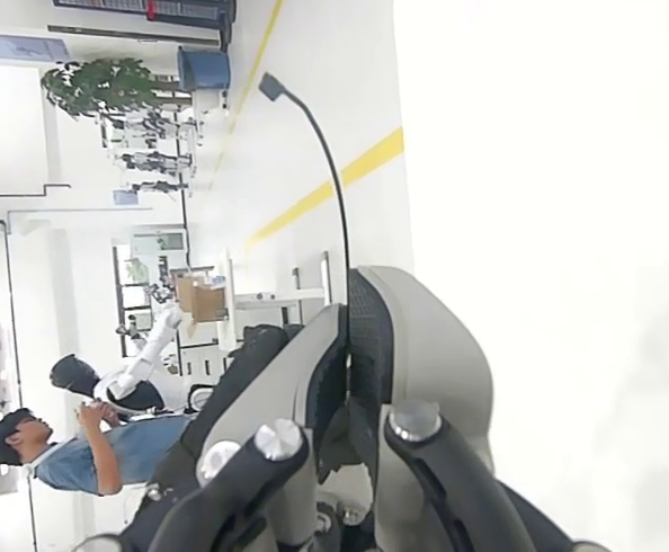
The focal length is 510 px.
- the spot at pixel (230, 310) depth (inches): 106.8
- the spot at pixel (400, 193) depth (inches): 79.7
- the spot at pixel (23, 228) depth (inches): 254.2
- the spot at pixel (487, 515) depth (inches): 2.9
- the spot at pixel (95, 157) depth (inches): 259.3
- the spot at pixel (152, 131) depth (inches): 236.6
